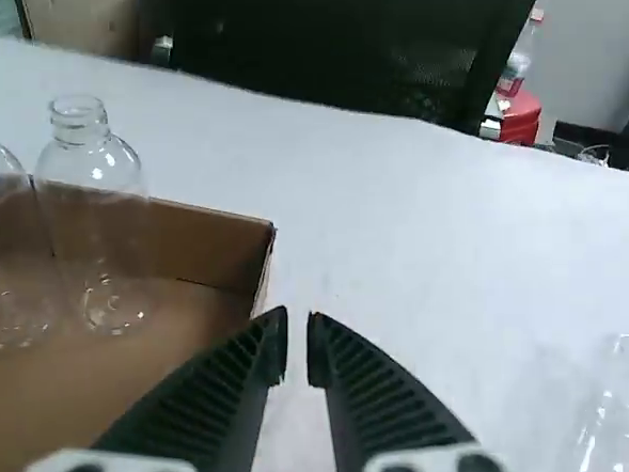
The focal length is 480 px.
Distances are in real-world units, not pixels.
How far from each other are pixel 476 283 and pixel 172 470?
0.842 feet

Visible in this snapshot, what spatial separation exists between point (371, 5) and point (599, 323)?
0.440 meters

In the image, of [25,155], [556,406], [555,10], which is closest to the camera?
[556,406]

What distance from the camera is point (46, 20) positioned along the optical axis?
3.369ft

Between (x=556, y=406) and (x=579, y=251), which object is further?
(x=579, y=251)

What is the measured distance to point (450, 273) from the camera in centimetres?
30.1

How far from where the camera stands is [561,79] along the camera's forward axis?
1971 millimetres

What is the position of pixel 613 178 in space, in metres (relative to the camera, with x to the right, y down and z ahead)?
(0.258, -0.049, 0.413)

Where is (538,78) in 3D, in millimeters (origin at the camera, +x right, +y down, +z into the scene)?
(923, -648, 1984)

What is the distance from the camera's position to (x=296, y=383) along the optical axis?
0.232 m

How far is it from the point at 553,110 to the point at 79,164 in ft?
7.378

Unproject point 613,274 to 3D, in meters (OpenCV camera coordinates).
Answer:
(0.202, 0.026, 0.322)

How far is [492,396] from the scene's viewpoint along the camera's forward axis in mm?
243

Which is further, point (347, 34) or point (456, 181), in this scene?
point (347, 34)

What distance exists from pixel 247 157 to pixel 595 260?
0.842 feet

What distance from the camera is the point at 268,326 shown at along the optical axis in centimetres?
12.4

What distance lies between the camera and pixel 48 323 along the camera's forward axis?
0.767 feet

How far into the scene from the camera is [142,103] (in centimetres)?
39.2

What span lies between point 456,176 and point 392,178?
0.182 ft

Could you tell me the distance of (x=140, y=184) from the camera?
20.8 centimetres

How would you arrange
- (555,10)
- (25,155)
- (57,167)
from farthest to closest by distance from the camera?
(555,10), (25,155), (57,167)

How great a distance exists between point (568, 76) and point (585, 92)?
0.350 feet

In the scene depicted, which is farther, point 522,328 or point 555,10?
point 555,10
